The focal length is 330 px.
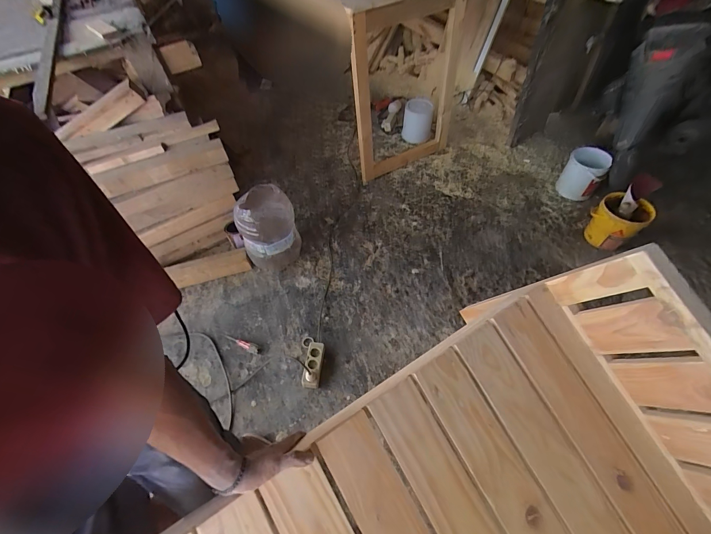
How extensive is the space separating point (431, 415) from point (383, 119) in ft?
6.82

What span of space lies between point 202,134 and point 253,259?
0.60 meters

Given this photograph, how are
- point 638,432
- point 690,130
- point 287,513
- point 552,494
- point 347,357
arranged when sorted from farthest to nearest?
point 690,130
point 347,357
point 638,432
point 552,494
point 287,513

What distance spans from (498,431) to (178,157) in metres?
1.58

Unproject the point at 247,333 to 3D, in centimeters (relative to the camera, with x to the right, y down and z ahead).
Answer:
(-43.3, 26.5, 129.9)

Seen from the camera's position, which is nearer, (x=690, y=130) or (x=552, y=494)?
(x=552, y=494)

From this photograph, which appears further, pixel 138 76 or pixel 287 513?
pixel 138 76

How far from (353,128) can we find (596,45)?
1.48 metres

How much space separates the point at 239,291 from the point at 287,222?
0.37 m

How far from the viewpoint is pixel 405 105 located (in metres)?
2.10

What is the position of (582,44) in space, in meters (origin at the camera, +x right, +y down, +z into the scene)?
(1.289, -1.266, 1.848)

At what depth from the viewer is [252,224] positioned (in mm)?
1252

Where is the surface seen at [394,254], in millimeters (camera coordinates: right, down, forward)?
(183, -60, 1512)

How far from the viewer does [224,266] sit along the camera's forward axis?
1462mm

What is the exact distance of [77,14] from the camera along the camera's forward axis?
1667 mm

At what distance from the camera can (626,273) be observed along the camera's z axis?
0.55m

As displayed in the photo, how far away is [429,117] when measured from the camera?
1.95 metres

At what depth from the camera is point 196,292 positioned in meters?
1.45

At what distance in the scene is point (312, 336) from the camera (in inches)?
50.42

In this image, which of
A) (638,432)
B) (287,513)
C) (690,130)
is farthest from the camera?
(690,130)

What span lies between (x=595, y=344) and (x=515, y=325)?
0.545 ft

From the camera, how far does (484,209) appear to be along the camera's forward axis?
66.81 inches

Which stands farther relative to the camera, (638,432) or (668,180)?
(668,180)
